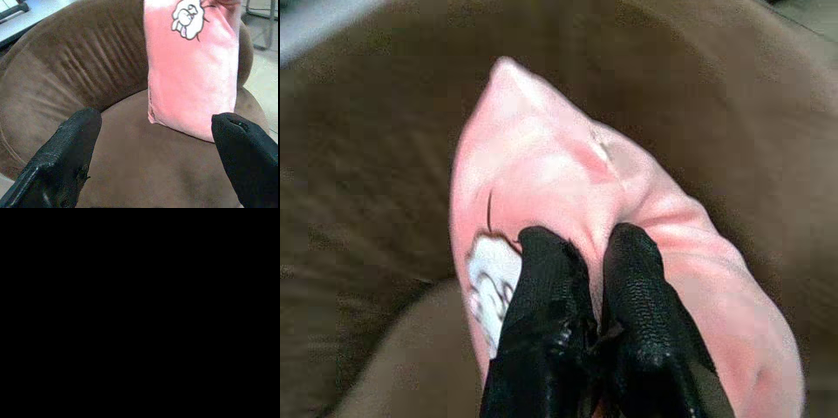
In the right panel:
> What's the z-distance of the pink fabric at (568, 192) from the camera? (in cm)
I'd say 10.4cm.
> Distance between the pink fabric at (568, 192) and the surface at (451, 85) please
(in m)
About 0.335m.
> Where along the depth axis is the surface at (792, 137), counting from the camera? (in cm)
Looks like 23.8cm.
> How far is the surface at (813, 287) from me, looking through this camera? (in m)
0.237m or so.
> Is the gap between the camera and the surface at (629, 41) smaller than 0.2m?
No
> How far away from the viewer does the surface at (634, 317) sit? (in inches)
I'd estimate 2.5in.
